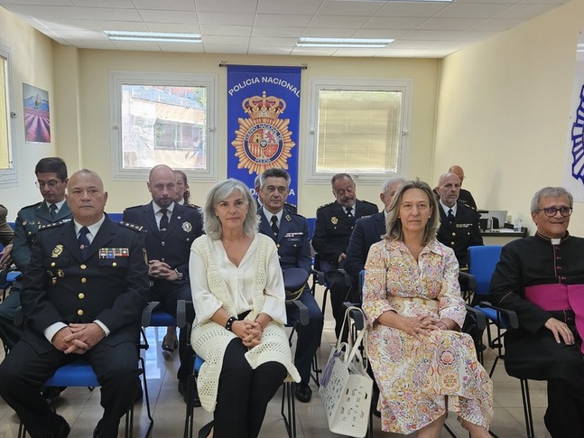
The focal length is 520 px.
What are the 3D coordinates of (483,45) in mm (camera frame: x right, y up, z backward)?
(2561, 2325, -7381)

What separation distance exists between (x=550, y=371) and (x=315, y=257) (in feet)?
7.62

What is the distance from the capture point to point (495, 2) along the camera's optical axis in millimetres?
5533

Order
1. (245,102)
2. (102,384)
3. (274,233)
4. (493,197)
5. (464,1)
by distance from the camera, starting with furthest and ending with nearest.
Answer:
(245,102)
(493,197)
(464,1)
(274,233)
(102,384)

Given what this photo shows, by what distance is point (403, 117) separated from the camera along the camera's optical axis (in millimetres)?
8852

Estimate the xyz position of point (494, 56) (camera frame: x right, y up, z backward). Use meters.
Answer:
(2.59, 2.08, -7.06)

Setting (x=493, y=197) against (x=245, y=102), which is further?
(x=245, y=102)

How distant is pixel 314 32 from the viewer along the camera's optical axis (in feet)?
22.5

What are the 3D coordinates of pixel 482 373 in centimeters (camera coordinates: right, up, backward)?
(90, -74, -252)

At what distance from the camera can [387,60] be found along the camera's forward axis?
8688 millimetres

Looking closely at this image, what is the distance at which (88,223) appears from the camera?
2.77 meters

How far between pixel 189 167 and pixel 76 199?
19.4 feet

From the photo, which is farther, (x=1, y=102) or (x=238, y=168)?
(x=238, y=168)

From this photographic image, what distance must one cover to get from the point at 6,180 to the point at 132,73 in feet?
10.1

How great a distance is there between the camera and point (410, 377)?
8.15ft

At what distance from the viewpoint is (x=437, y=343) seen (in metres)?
2.51

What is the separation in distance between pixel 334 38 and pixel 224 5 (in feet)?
6.68

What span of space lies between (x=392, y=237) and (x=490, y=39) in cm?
539

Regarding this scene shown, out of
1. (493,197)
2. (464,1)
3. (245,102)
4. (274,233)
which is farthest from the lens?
(245,102)

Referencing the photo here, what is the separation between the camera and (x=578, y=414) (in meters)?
2.59

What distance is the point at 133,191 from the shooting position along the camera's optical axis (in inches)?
331

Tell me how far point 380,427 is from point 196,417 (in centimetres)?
109

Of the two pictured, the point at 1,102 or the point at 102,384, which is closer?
the point at 102,384
